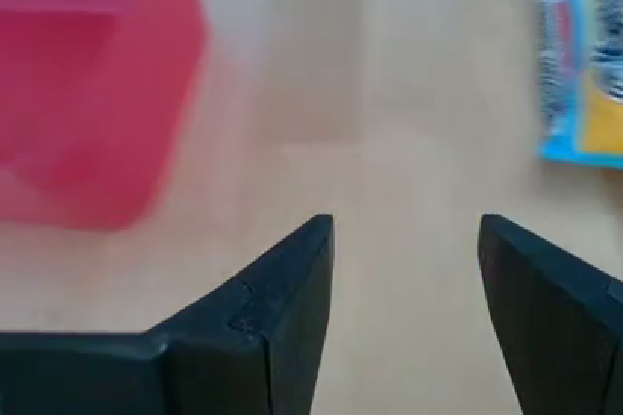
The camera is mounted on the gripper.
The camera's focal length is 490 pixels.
**How far in front of the tool tip does the red bin seen at x=40, y=31 sit along the gripper's pointing direction, ignoring sideways offset?**
14.6cm.

**Tell me which way, left or right, the TCP should go for the red bin seen at x=40, y=31.**
Left.

**up or down in the picture so the gripper points at the red bin seen at x=40, y=31**
Up.

